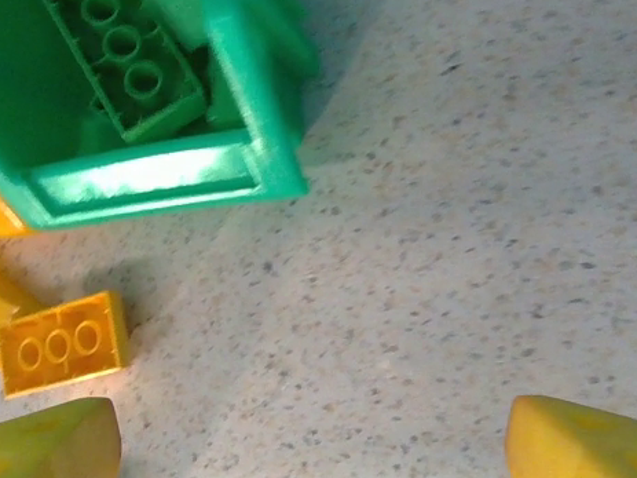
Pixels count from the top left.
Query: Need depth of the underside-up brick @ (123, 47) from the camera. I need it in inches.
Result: 7.7
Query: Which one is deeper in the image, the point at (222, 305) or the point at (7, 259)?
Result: point at (7, 259)
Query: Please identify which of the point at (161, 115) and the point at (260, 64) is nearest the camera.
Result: point at (260, 64)
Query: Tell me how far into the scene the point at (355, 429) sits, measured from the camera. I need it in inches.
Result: 7.8
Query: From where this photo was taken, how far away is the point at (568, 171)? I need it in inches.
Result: 7.1
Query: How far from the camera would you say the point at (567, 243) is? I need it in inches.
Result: 7.0
